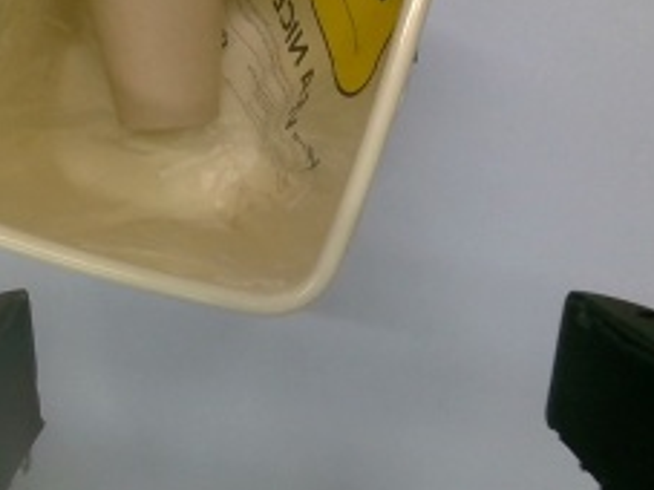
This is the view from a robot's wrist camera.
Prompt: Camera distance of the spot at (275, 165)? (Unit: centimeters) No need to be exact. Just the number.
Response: 35

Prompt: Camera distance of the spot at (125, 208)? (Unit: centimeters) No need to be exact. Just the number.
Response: 33

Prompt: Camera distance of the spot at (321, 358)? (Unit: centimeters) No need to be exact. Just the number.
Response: 39

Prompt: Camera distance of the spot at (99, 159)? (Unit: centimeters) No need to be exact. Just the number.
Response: 34

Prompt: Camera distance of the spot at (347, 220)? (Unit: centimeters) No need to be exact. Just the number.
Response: 23

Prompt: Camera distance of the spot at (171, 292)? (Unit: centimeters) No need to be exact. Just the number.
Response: 23

